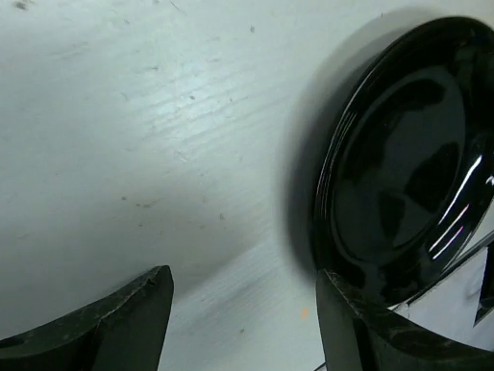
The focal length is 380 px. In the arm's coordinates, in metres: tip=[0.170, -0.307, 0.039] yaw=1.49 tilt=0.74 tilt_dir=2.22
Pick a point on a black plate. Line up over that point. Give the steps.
Black plate: pixel (420, 144)
Where the gripper would land: (217, 256)
Gap right in the image ≈ 0.116 m
Gap up in the image ≈ 0.038 m
Image right, in the arm's axes = (cos(yaw), sin(yaw)) = (cos(1.49), sin(1.49)) = (0.081, 0.997)
Image up, in the arm's axes = (-sin(yaw), cos(yaw)) = (-0.997, 0.081)
Move = gap right * image right + gap up * image up = 0.116 * (0.081, 0.997) + 0.038 * (-0.997, 0.081) = (-0.028, 0.119) m
Goal = tip + move = (0.170, -0.307) + (-0.028, 0.119) = (0.142, -0.188) m
Length of the move = sqrt((-0.028)^2 + 0.119^2) = 0.122 m
Lined up to begin with (within 0.02 m)? 0.122 >= 0.02, so no
